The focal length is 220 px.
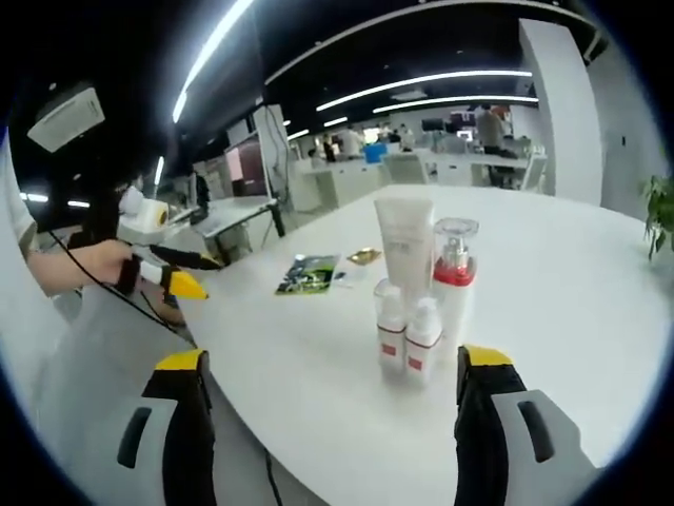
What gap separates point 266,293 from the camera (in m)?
0.457

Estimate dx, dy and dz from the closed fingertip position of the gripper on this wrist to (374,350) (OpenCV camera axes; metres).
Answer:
(0.043, 0.072, 0.145)

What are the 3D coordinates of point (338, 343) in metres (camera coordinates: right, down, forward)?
(0.007, 0.126, 0.298)

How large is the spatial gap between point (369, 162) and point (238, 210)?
2477 millimetres

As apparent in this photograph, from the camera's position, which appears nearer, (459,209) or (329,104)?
(459,209)

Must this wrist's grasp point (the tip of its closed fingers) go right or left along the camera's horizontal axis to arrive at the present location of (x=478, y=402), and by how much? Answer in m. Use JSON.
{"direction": "right", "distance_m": 0.039}

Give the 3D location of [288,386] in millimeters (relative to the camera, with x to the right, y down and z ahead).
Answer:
(-57, 168, 243)

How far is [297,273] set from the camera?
50.8 cm

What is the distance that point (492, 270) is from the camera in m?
0.348

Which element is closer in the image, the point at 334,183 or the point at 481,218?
the point at 481,218

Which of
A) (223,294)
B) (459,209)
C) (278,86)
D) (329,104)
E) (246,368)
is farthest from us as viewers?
(329,104)

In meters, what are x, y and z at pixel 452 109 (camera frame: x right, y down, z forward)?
(2.602, -3.170, 3.622)

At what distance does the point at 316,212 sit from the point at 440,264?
3518mm

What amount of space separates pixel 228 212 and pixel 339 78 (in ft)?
14.166

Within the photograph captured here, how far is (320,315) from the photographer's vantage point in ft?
1.185

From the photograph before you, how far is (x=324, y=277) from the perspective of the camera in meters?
0.465

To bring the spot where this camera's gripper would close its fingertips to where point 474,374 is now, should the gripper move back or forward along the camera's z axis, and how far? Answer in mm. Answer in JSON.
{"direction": "back", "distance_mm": 62}

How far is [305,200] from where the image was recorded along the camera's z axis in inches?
143.89

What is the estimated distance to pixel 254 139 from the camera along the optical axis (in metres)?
0.638

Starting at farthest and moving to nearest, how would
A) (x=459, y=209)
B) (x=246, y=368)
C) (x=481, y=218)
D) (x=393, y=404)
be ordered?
1. (x=459, y=209)
2. (x=481, y=218)
3. (x=246, y=368)
4. (x=393, y=404)

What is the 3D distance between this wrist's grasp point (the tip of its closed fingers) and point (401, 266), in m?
0.113

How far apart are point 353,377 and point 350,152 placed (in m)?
4.539

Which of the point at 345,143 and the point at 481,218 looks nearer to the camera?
the point at 481,218

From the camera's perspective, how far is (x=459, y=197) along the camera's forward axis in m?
0.791

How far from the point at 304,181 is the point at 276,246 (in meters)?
3.073

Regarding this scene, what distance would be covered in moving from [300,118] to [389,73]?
2217mm

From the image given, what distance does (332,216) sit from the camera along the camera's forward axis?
87.1 cm
